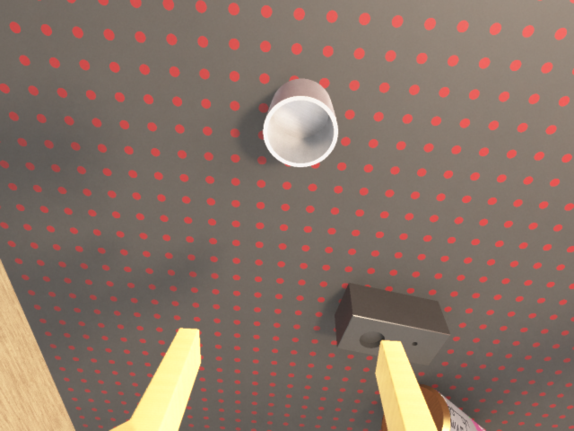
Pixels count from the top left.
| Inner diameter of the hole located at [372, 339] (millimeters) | 20 |
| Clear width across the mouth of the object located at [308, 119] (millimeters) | 37 |
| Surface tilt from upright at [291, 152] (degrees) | 2 |
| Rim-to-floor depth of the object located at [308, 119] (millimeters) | 35 |
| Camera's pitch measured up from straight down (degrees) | 34 |
